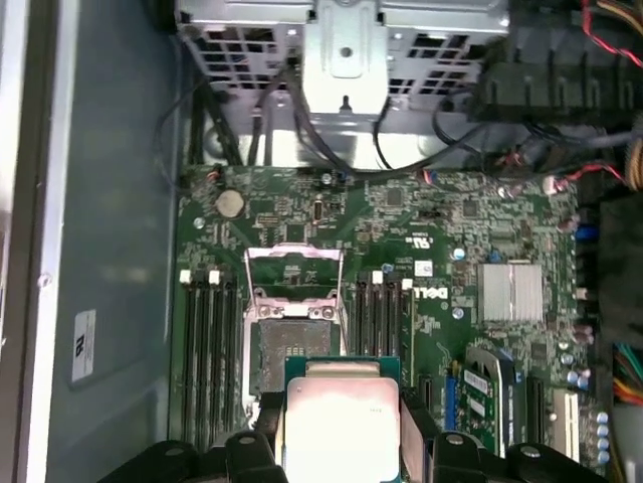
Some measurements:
Operator: I want to know how far the finned silver heatsink seen at [510, 291] is from the green motherboard seen at [403, 210]. Report lengths in cm. Answer in a sentence.
Robot: A string stretched from the finned silver heatsink seen at [510, 291] to the green motherboard seen at [403, 210] would measure 9.7cm.
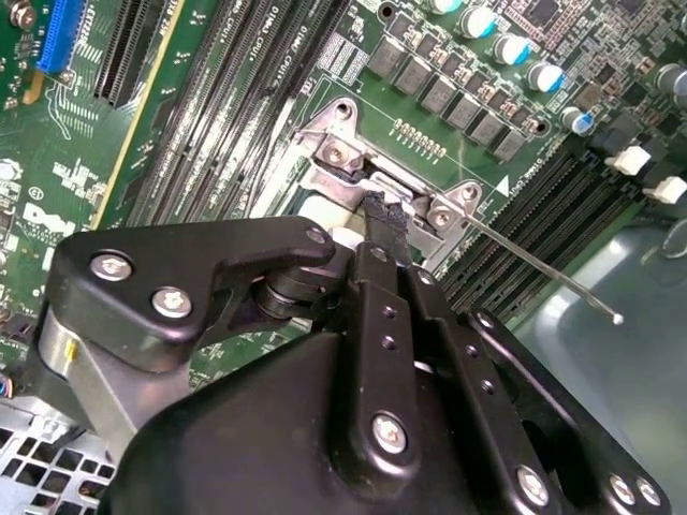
Operator: I want to know how far the spot at pixel [498, 322] is from the spot at pixel [559, 178]. Report lengths in cm. Answer in a sentence.
Robot: A string stretched from the spot at pixel [498, 322] to the spot at pixel [559, 178] would measure 6.9cm.
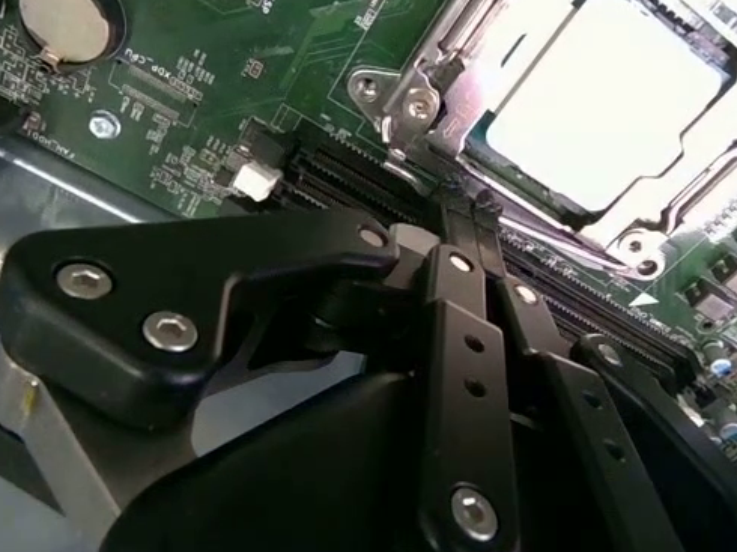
Operator: I want to know how far the cpu cover seen at [683, 197] is from the spot at pixel [157, 355]. Report lengths in cm. Answer in a sentence.
Robot: A string stretched from the cpu cover seen at [683, 197] to the spot at pixel [157, 355] would measure 13.3cm.
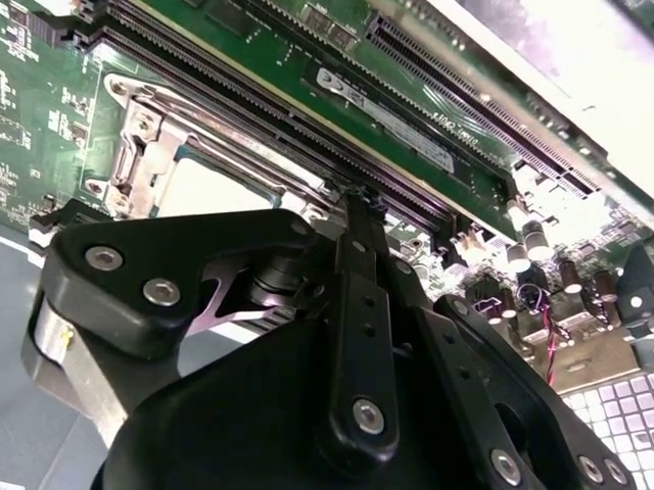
Operator: I want to know how far the cpu seen at [208, 188] is from the spot at pixel [315, 253]. Report lengths in cm. Answer in a sentence.
Robot: A string stretched from the cpu seen at [208, 188] to the spot at pixel [315, 253] would measure 6.3cm.
